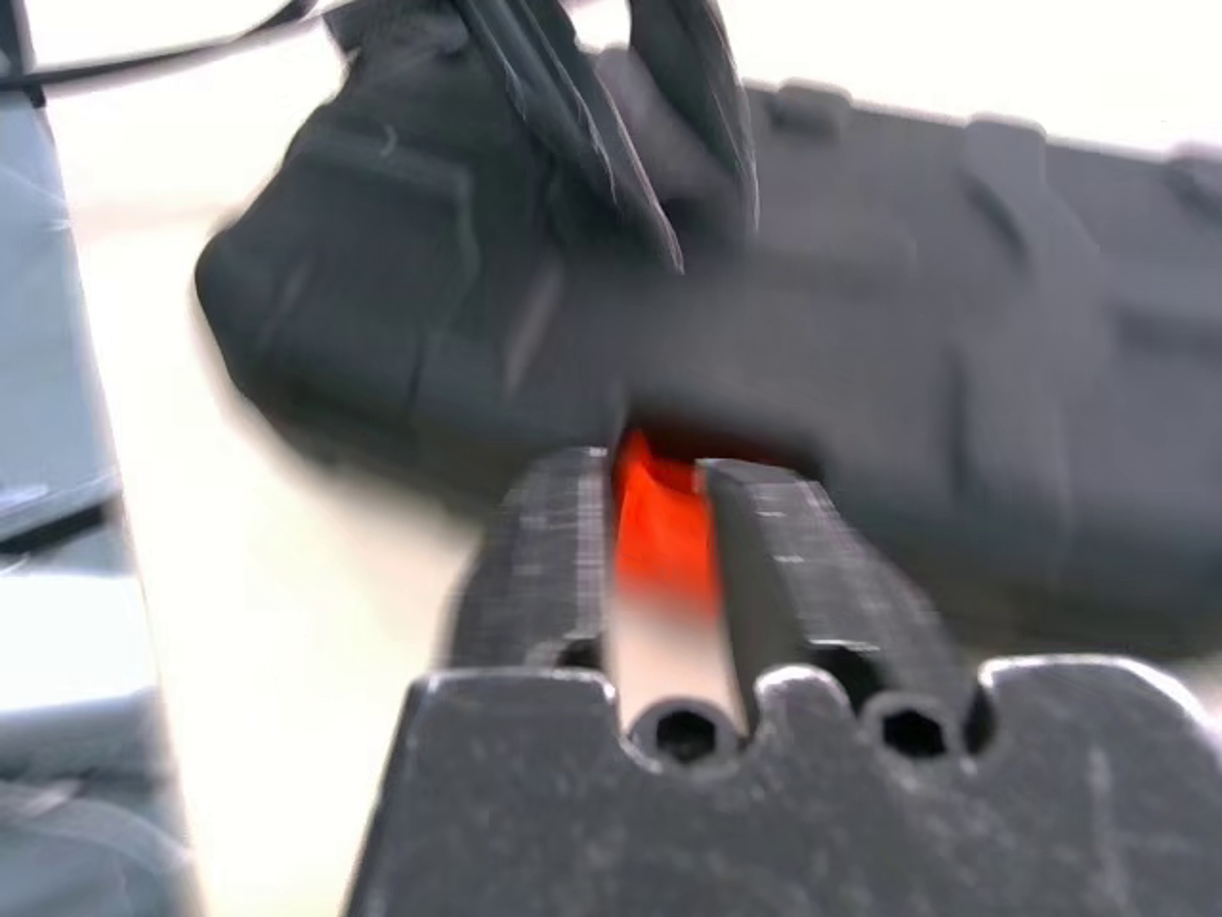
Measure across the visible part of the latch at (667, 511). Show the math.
Physical size ≈ 2.7 cm
Edges: (667, 457), (667, 604)
Size in pixels = 604 - 457 = 147 px
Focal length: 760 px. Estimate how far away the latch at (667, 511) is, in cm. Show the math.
Depth = focal length · physical size / size in pixels = 760 · 2.7 / 147 = 14.0 cm
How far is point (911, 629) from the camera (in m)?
0.07
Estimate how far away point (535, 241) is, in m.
0.15
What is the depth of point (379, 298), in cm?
14.9
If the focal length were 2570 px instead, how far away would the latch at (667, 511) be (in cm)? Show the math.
Depth = focal length · physical size / size in pixels = 2570 · 2.7 / 147 = 47.2 cm
